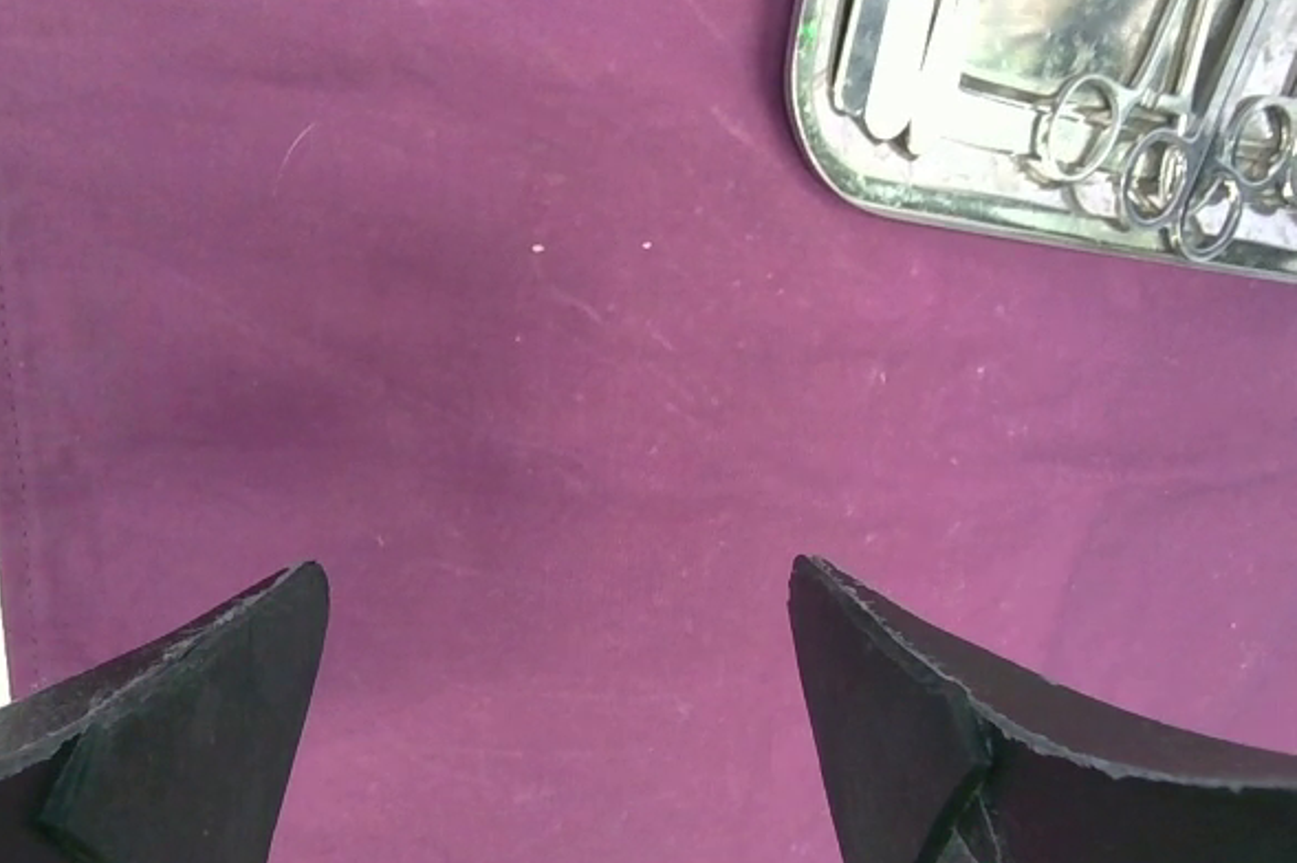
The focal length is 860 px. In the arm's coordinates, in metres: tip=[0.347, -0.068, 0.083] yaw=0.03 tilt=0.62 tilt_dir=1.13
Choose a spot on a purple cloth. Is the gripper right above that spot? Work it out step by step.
Purple cloth: pixel (408, 254)
Where the gripper would land: (484, 449)
Error right in the image: about -0.017 m
Error up in the image: about 0.048 m
Image right, in the arm's axes = (cos(yaw), sin(yaw)) = (cos(0.03), sin(0.03)) = (1.000, 0.030)
Image up, in the arm's axes = (-sin(yaw), cos(yaw)) = (-0.030, 1.000)
Move = error right * image right + error up * image up = -0.017 * (1.000, 0.030) + 0.048 * (-0.030, 1.000) = (-0.018, 0.047) m
Target = tip + move = (0.347, -0.068) + (-0.018, 0.047) = (0.329, -0.021) m
Distance to move = sqrt((-0.018)^2 + 0.047^2) = 0.050 m
Lined up (within 0.02 m)? 0.050 >= 0.02, so no
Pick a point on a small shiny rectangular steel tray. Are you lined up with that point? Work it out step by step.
Small shiny rectangular steel tray: pixel (1040, 67)
Where the gripper would land: (484, 449)
Error right in the image: about 0.150 m
Error up in the image: about 0.094 m
Image right, in the arm's axes = (cos(yaw), sin(yaw)) = (cos(0.03), sin(0.03)) = (1.000, 0.030)
Image up, in the arm's axes = (-sin(yaw), cos(yaw)) = (-0.030, 1.000)
Move = error right * image right + error up * image up = 0.150 * (1.000, 0.030) + 0.094 * (-0.030, 1.000) = (0.147, 0.099) m
Target = tip + move = (0.347, -0.068) + (0.147, 0.099) = (0.494, 0.031) m
Distance to move = sqrt(0.147^2 + 0.099^2) = 0.177 m
Lined up (within 0.02 m)? 0.177 >= 0.02, so no
